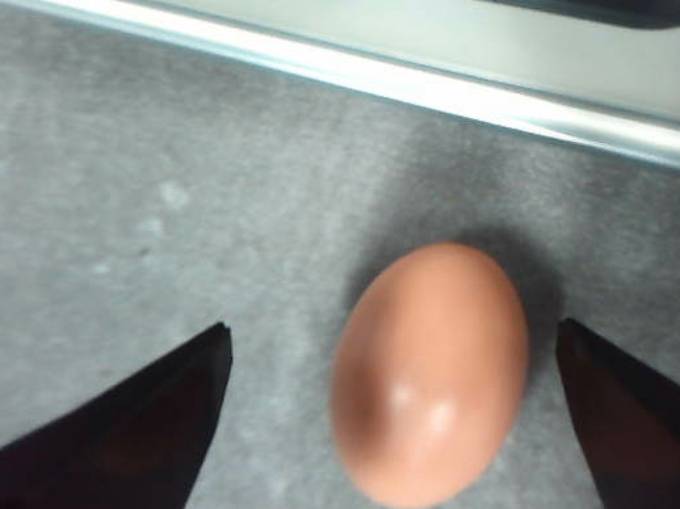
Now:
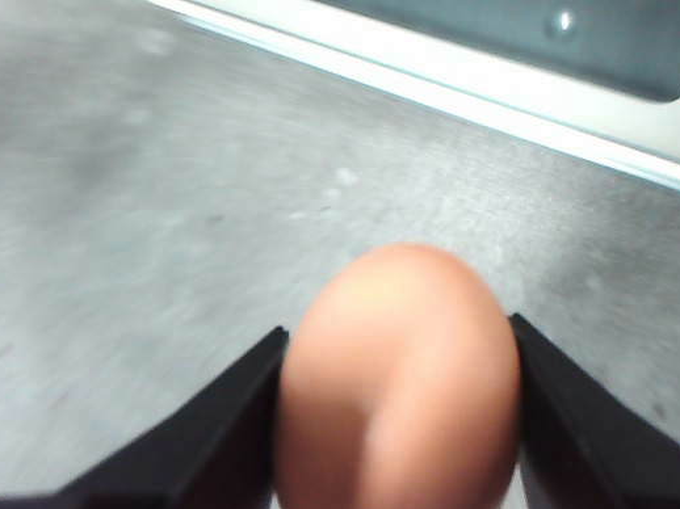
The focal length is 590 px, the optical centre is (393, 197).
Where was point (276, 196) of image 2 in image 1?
[68, 238]
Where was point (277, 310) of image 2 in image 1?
hidden
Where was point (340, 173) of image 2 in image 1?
[165, 192]
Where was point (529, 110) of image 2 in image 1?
[433, 61]
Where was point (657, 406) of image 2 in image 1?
out of view
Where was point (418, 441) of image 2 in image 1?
out of view
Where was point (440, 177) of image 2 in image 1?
[318, 183]
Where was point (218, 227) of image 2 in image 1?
out of view
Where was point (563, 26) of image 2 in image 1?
out of view
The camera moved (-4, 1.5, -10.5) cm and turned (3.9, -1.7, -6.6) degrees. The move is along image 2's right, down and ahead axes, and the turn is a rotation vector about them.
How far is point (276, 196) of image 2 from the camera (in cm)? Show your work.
Same point in image 1: (68, 238)
Lens distortion: small
Corrected for the turn = (68, 238) rotated by (-3.9, 1.7, 6.6) degrees = (84, 241)
Parallax in x = 84 - 276 = -192 px
Pixels from centre = 84 - 393 = -309 px
Depth = (focal length * move right - pixels from centre * move ahead) / parallax = (590 * (-4) - (-309) * (-10.5)) / (-192) = (-2360 - 3244.5) / (-192) = -5604.5 / (-192) = 29.2 cm
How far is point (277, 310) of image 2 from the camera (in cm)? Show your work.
Same point in image 1: hidden, so can't triangulate
Estimated depth ≈ 27.5 cm
